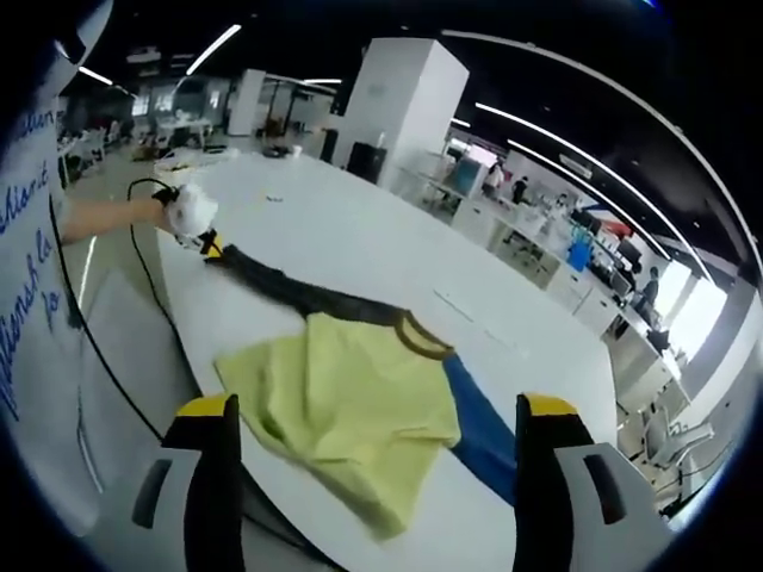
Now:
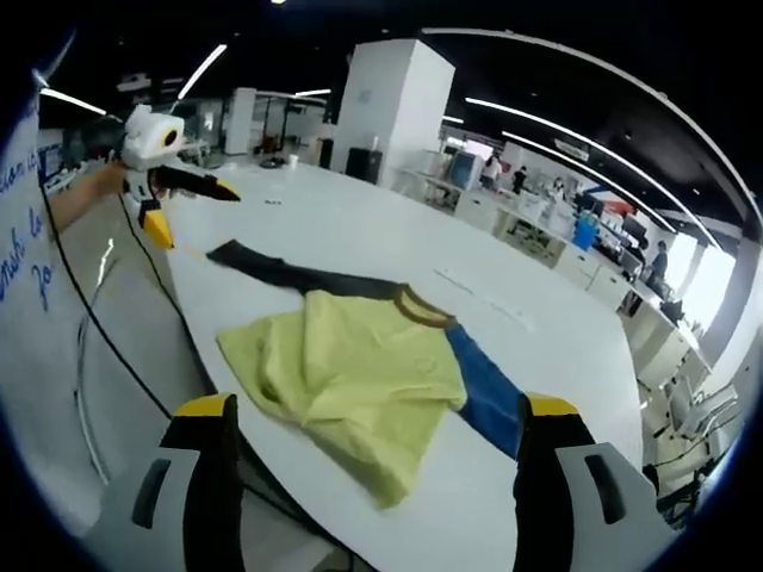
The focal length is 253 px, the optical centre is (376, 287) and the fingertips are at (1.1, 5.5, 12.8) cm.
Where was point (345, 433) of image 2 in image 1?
[347, 472]
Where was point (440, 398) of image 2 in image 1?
[436, 437]
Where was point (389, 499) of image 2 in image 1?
[388, 532]
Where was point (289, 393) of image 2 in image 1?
[291, 430]
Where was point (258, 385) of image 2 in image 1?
[259, 418]
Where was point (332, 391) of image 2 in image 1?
[334, 429]
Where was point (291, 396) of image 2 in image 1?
[293, 432]
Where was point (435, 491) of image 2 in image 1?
[432, 525]
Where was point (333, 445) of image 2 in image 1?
[336, 482]
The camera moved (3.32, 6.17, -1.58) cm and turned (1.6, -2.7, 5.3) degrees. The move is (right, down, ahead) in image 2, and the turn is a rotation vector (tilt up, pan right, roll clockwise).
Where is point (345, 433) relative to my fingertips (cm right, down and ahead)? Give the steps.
In image 1: (347, 472)
Lens distortion: too large to triangulate
Depth by eye ≈ 24.3 cm
Right of the camera ≈ -3.4 cm
Down from the camera ≈ 16.0 cm
Offset = (right, down, depth) - fingertips = (-3.4, 16.0, 24.3) - (1.1, 5.5, 12.8) = (-4.5, 10.5, 11.5) cm
Between the fingers? no
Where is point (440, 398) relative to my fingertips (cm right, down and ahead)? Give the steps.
In image 1: (436, 437)
Lens distortion: too large to triangulate
Depth by eye ≈ 31.9 cm
Right of the camera ≈ 8.9 cm
Down from the camera ≈ 15.4 cm
Offset = (right, down, depth) - fingertips = (8.9, 15.4, 31.9) - (1.1, 5.5, 12.8) = (7.8, 9.9, 19.1) cm
Between the fingers? no
